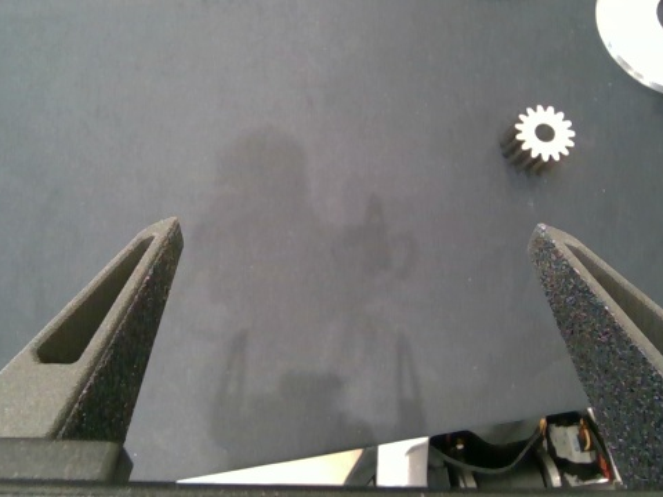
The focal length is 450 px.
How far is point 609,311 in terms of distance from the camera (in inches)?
3.59

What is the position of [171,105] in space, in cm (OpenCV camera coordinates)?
(-11.9, -10.7, 32.9)

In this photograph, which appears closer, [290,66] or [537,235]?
[537,235]

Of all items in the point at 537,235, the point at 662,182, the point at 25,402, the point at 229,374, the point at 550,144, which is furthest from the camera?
the point at 662,182

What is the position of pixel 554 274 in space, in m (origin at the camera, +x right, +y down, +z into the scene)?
(0.056, 0.006, 0.113)

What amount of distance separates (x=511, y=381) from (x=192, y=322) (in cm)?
21.7

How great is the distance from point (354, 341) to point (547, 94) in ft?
0.802

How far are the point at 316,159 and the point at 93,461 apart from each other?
0.936ft

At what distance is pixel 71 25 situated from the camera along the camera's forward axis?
33.8 centimetres

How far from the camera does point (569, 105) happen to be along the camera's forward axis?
35.2cm

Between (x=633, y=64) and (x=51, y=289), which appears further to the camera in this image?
(x=633, y=64)

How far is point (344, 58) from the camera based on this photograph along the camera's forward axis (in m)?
0.348

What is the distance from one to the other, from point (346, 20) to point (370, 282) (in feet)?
0.694

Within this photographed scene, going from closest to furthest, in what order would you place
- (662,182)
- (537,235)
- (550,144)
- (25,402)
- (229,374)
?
(25,402) → (537,235) → (229,374) → (550,144) → (662,182)

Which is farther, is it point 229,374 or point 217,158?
point 217,158

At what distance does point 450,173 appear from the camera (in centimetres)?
33.2

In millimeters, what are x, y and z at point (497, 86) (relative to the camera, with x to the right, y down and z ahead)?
(130, -127, 352)

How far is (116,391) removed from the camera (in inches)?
3.24

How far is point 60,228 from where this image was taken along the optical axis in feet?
0.993

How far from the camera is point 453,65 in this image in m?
0.353

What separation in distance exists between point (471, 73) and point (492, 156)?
71 mm

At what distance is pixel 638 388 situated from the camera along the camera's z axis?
0.083m

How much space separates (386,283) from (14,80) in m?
0.313
